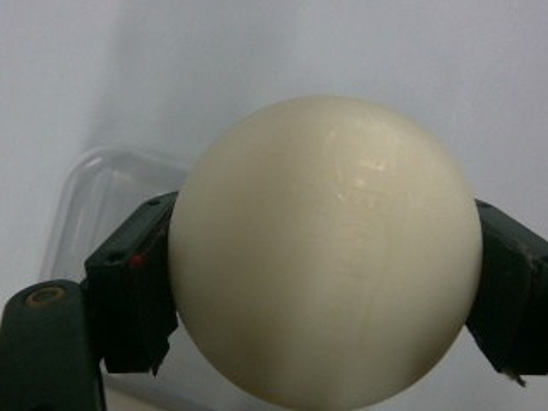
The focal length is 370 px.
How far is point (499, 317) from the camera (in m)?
0.07
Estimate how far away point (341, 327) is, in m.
0.07
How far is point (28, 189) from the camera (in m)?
0.16
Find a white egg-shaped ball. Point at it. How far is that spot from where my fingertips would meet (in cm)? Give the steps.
Where the fingertips would meet: pixel (310, 230), depth ≈ 11.4 cm
White egg-shaped ball: pixel (326, 244), depth ≈ 6.8 cm
Forward = object depth − fingertip depth = 6.8 − 11.4 = -4.6 cm
Right of the fingertips ≈ -0.1 cm
Down from the fingertips ≈ -0.1 cm
Straight-line distance = √(forward² + right² + down²) = √((-4.6)² + (-0.1)² + (-0.1)²) = 4.6 cm
